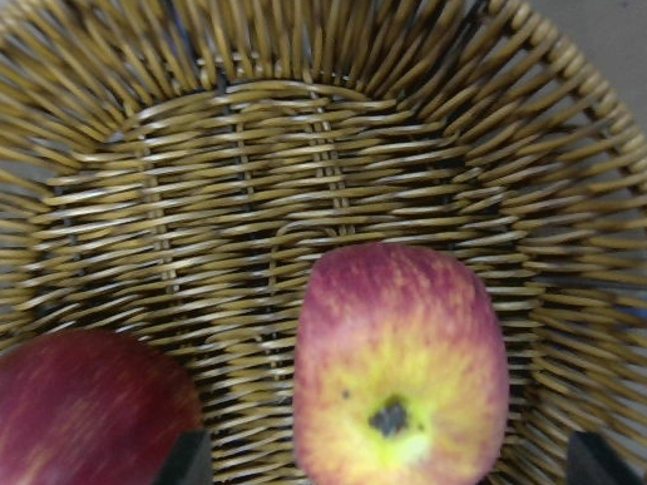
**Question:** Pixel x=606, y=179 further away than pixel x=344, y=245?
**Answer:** no

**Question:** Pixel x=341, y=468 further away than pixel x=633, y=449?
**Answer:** no

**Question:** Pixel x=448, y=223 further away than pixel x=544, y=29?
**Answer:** yes

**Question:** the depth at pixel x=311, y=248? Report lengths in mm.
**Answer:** 212 millimetres

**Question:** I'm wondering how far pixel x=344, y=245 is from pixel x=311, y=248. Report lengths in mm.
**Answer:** 12 millimetres

